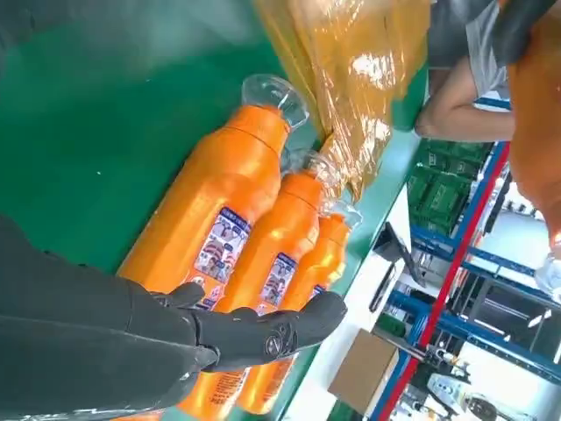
Point (15, 105) is at a depth of 19 centimeters.
Point (243, 90) is at a depth of 33 centimeters.
Point (82, 186) is at a depth of 24 centimeters.
